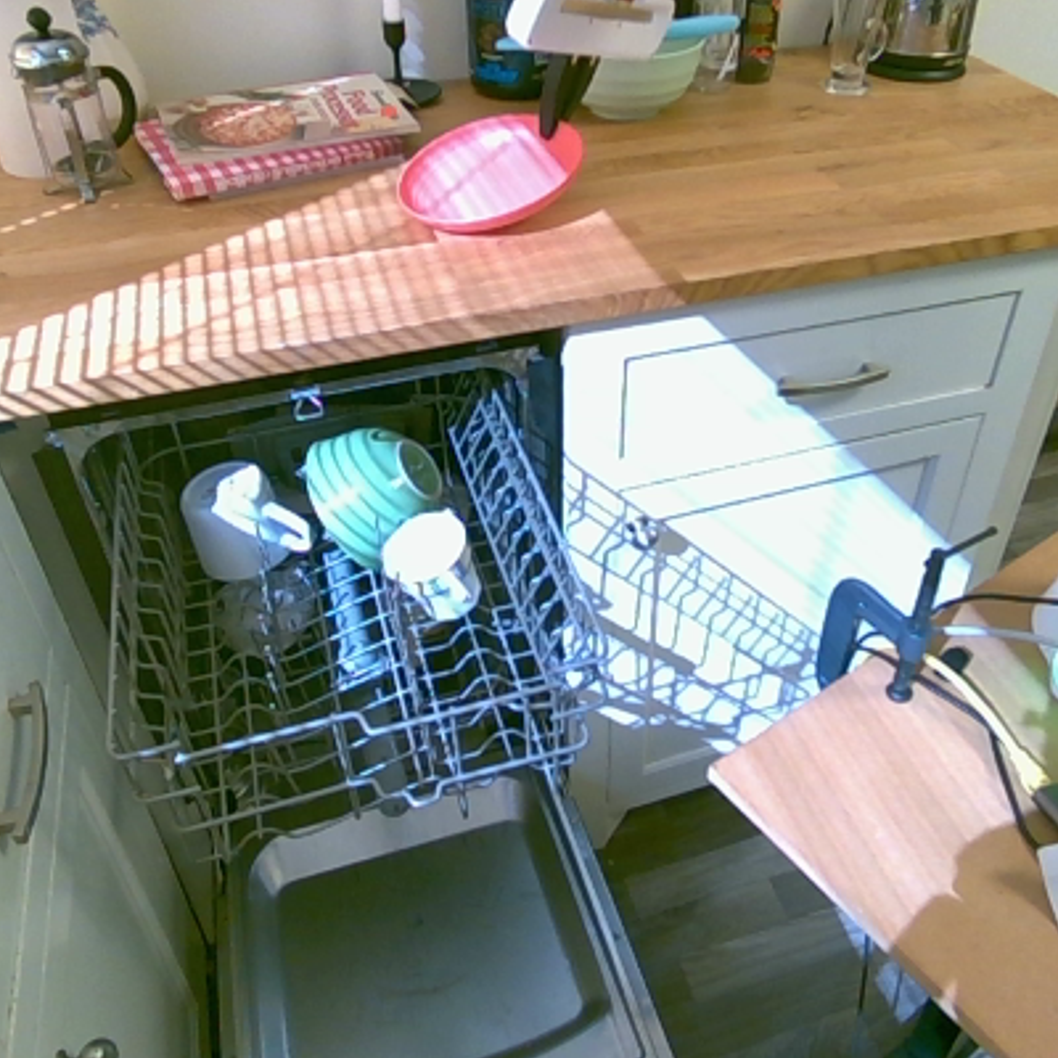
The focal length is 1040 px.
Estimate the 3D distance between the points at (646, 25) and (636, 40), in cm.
1.8
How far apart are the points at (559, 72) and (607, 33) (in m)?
0.060
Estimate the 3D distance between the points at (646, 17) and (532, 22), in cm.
15.8
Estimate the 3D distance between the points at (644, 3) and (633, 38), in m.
0.036
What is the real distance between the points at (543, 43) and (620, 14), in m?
0.100
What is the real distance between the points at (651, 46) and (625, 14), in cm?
6.2
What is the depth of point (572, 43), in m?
1.016
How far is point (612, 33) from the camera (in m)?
1.043
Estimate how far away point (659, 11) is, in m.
1.067
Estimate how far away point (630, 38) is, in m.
1.066
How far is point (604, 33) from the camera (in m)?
1.035
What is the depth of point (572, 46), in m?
1.019
